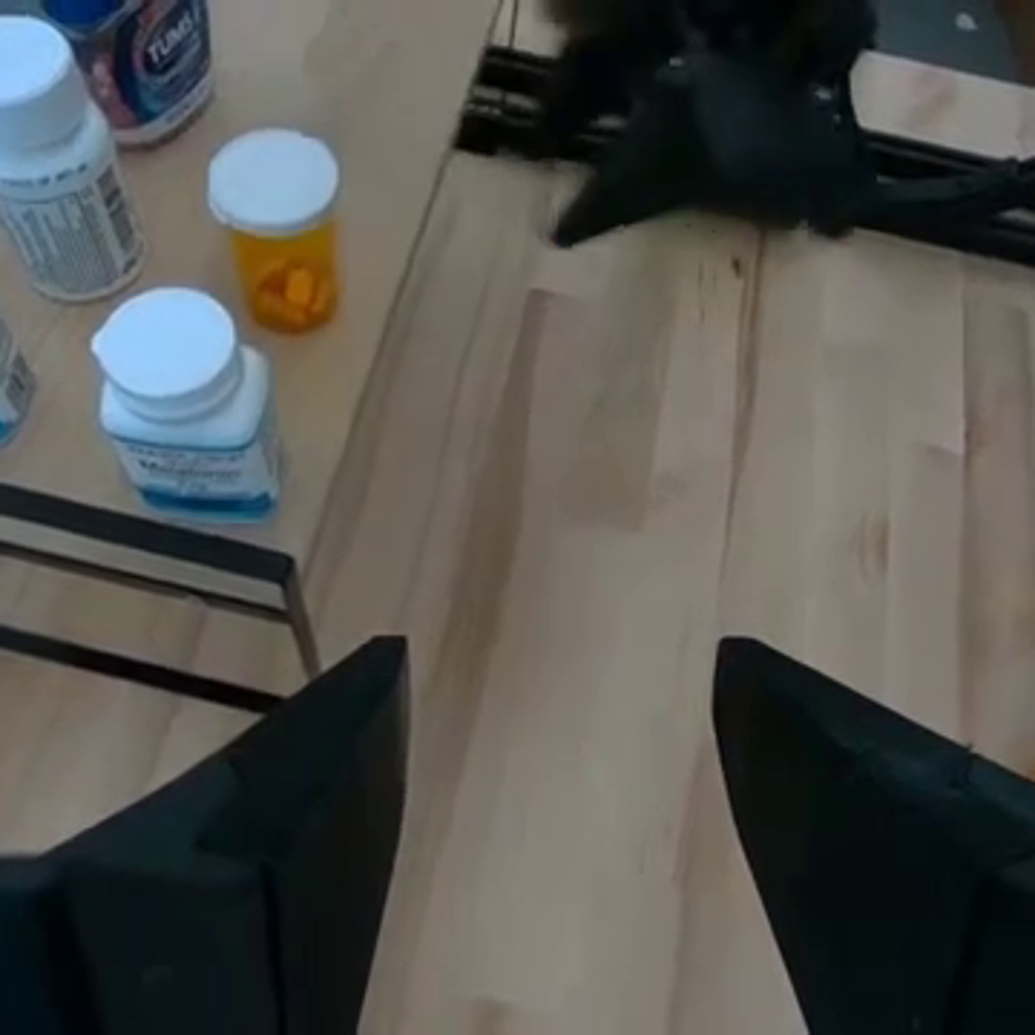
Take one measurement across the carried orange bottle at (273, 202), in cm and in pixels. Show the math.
Physical size ~ 7.3 cm
Endpoints: (273, 130), (273, 329)
Apparent size = 329 - 130 = 199 px
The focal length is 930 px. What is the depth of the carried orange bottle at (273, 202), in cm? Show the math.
Distance = focal length * physical size / apparent size = 930 * 7.3 / 199 = 34.1 cm
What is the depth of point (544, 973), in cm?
41.5
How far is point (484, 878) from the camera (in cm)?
43.1
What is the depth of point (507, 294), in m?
0.58
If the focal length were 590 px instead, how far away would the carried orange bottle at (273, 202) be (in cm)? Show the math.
Distance = focal length * physical size / apparent size = 590 * 7.3 / 199 = 21.6 cm
